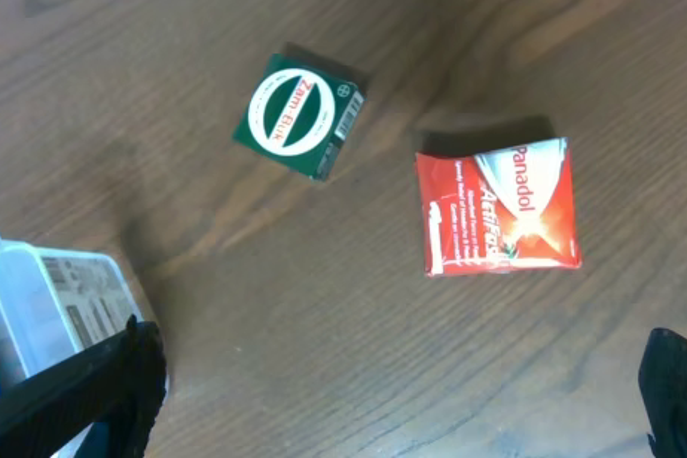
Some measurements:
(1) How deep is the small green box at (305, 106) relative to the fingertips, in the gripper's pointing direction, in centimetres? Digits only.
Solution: 21.8
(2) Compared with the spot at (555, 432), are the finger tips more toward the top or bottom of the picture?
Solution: Top.
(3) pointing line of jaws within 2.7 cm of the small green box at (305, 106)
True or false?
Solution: False.
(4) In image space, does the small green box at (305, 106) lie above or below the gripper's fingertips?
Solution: Above.
